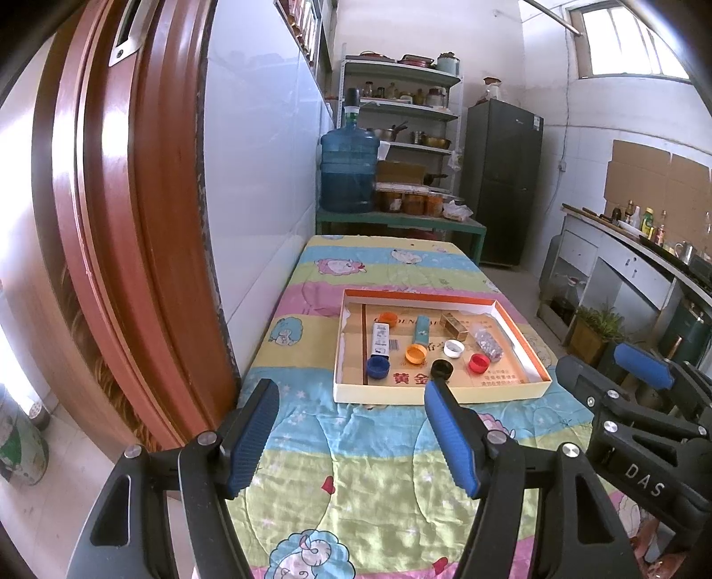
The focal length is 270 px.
As far as I can tell, the spot at (257, 293) is forty centimetres from the camera.
The z-distance from the camera to the spot at (196, 184) is twenty centimetres.
Of the spot at (554, 324) and the spot at (270, 124), the one sitting further away is the spot at (554, 324).
The picture puts the spot at (395, 197) at a depth of one hundred eighteen centimetres.
The spot at (124, 229) appears at a camera distance of fourteen centimetres.
The spot at (230, 380) appears at a camera distance of thirty centimetres.
distance from the spot at (124, 229) to the spot at (554, 324) is roughly one hundred eighty-four centimetres
